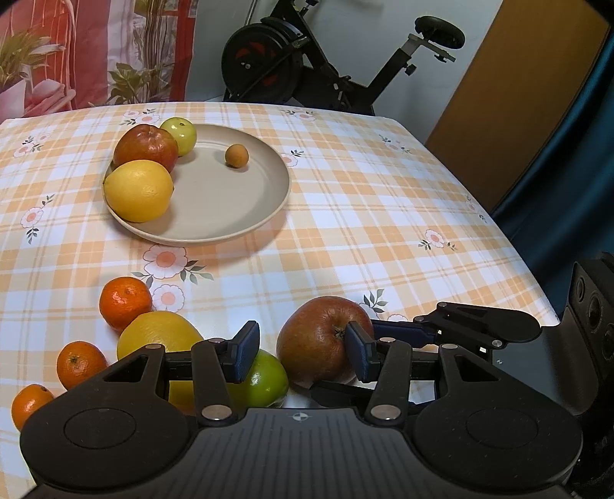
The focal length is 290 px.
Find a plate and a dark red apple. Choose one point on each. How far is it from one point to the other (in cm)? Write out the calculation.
Plate: at (218, 203), depth ≈ 27.5 cm
Dark red apple: at (310, 340), depth ≈ 16.0 cm
Difference in the image plane ≈ 13.4 cm
Depth difference = 27.5 - 16.0 = 11.5 cm
Straight-line distance = sqrt(difference in the image plane^2 + depth difference^2) = sqrt(13.4^2 + 11.5^2) = 17.7 cm
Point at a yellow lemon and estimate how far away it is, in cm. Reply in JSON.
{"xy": [139, 187], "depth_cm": 20.2}
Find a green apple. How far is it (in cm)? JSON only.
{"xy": [182, 130], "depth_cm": 27.6}
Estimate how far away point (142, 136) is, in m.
0.225
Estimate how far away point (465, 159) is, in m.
0.741
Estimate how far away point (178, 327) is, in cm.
14.9
